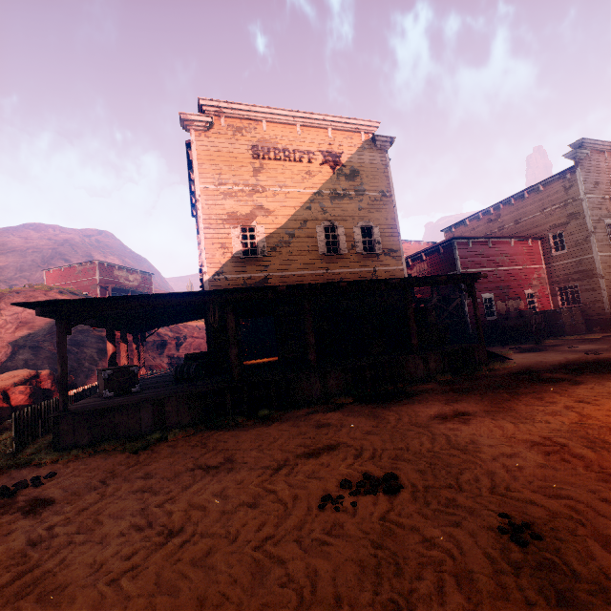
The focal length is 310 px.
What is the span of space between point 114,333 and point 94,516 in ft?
29.8

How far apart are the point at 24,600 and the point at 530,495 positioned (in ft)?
17.3

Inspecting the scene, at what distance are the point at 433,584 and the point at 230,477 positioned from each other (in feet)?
11.1

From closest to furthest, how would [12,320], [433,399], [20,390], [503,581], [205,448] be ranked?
[503,581] → [205,448] → [433,399] → [20,390] → [12,320]

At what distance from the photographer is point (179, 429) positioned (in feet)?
25.6

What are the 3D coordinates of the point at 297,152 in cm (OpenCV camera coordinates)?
(-40, -746, 1488)

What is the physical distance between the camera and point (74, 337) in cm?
2125

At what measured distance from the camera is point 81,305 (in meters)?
7.76

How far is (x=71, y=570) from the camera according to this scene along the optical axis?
3197 mm

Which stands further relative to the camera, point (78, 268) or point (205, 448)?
point (78, 268)

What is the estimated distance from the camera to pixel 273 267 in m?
13.7

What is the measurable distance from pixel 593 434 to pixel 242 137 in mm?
15392

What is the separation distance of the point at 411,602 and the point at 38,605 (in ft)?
10.9

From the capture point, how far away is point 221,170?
1356cm

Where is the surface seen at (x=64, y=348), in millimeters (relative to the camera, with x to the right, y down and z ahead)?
(-6168, 1111, 7816)

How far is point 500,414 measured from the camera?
6391 millimetres

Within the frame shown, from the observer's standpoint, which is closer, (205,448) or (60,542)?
(60,542)

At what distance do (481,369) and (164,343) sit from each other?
24.1 metres

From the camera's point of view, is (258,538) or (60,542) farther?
(60,542)

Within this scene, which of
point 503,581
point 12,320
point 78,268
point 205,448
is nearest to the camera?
point 503,581

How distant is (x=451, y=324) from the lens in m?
20.8

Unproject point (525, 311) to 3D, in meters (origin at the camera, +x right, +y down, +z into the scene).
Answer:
(13.16, 0.37, 18.27)

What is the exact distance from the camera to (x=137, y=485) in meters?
5.11
